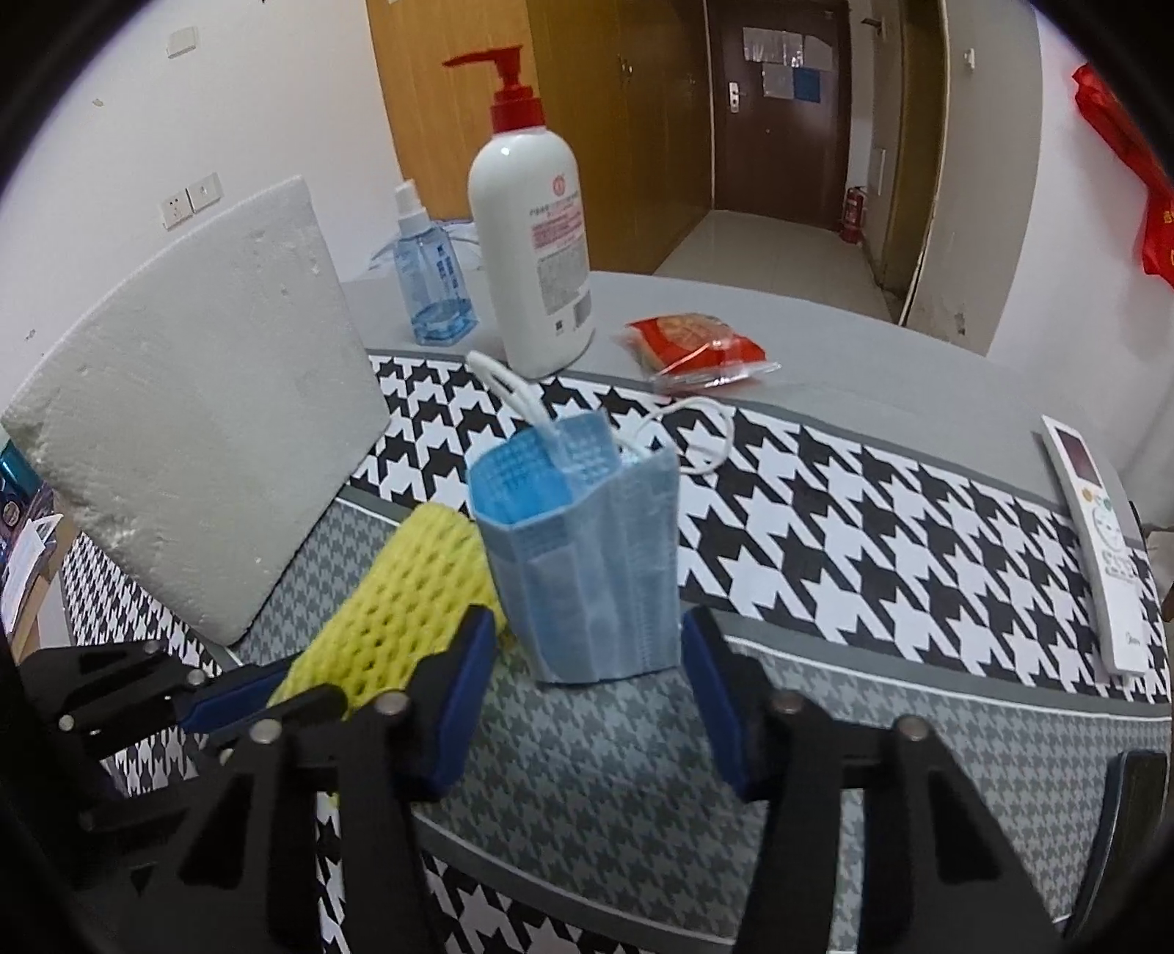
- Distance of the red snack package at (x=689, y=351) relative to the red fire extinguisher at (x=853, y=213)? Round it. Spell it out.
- Three hundred forty centimetres
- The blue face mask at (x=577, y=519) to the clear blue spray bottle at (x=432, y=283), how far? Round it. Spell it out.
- Twenty-seven centimetres
